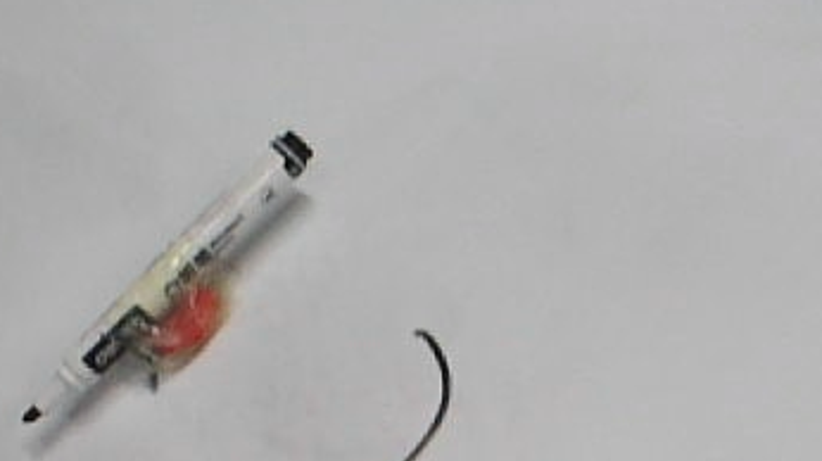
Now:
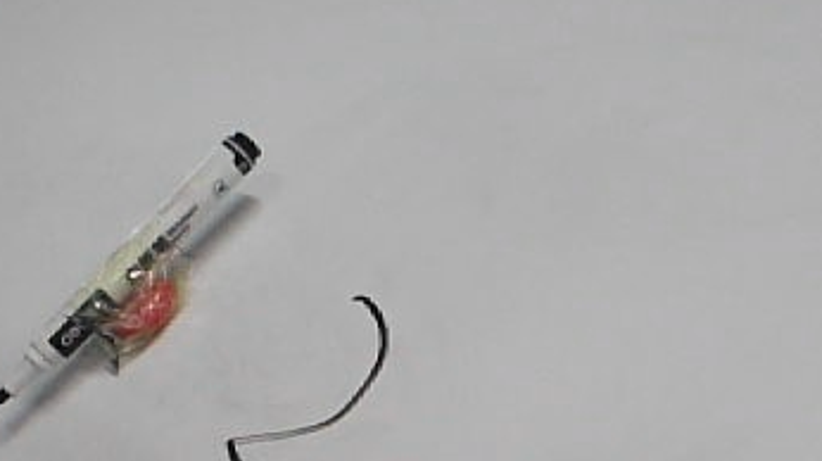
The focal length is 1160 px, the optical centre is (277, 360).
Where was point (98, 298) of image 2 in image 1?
[135, 314]
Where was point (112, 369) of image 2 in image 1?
[151, 387]
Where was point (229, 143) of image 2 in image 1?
[278, 146]
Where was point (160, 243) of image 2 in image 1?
[202, 256]
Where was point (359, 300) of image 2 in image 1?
[420, 336]
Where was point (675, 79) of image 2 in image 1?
[788, 99]
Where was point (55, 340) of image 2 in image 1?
[89, 359]
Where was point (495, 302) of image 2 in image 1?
[568, 358]
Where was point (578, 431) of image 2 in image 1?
out of view
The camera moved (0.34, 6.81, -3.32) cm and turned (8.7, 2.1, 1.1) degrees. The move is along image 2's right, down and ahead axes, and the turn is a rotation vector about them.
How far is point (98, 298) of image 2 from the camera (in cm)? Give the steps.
Match in image 1: (135, 314)
Lens distortion: small
With the camera's turn undone = (135, 314) rotated by (-8.7, -2.1, -1.1) degrees = (91, 494)
Disparity in y = 494 − 298 = 196 px
Pixels from centre = 494 − 360 = 134 px
Depth = (focal length × move down − pixels from centre × move ahead) / disparity = (1160 × 6.81 − 134 × (-3.32)) / 196 = (7899.6 − (-444.88)) / 196 = 8344.48 / 196 = 42.6 cm
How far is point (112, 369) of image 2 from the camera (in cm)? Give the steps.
Match in image 1: (151, 387)
Lens distortion: small
With the camera's turn undone = (151, 387) rotated by (-8.7, -2.1, -1.1) degrees = (108, 569)
Disparity in y = 569 − 369 = 200 px
Pixels from centre = 569 − 360 = 209 px
Depth = (focal length × move down − pixels from centre × move ahead) / disparity = (1160 × 6.81 − 209 × (-3.32)) / 200 = (7899.6 − (-693.88)) / 200 = 8593.48 / 200 = 43.0 cm
